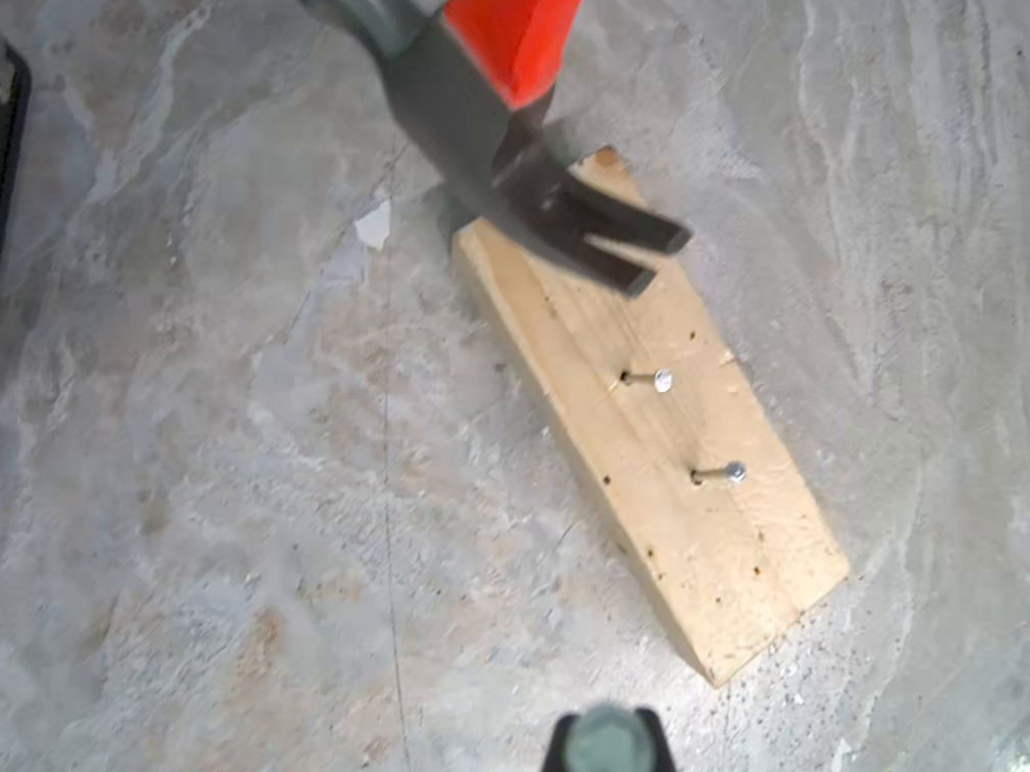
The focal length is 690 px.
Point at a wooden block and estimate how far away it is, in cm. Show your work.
Position in the image: (733, 549)
Endpoints: (576, 465), (741, 369)
Size in the image = √((741 − 576)² + (465 − 369)²) = 191 px
Actual size ≈ 8.0 cm
Depth = focal length × actual size / size in the image = 690 × 8.0 / 191 = 28.9 cm
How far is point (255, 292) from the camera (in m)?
0.286
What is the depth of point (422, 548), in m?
0.290
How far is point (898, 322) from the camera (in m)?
0.362
